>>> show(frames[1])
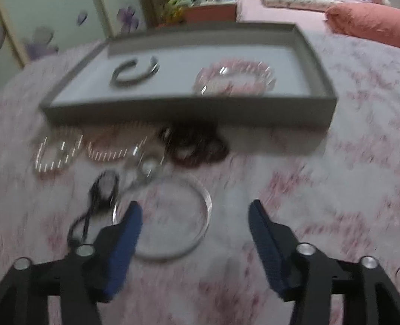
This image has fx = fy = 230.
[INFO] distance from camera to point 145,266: 13.3 centimeters
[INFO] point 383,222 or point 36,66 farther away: point 36,66
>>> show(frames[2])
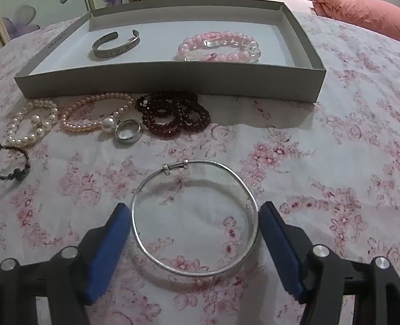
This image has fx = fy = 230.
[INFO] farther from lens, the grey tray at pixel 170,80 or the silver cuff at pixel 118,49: the silver cuff
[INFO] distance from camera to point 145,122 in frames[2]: 16.8 centimeters
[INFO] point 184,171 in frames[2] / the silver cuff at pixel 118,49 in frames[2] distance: 18.9 centimeters
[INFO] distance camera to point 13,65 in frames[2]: 29.1 centimeters
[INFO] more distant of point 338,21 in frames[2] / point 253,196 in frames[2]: point 338,21 in frames[2]
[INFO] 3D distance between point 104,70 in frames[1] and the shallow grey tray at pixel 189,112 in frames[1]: 21.5 centimeters
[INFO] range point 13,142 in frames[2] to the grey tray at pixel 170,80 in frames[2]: 16.4 centimeters
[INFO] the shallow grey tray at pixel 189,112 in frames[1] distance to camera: 19.6 centimeters
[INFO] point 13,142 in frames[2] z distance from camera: 16.7 centimeters
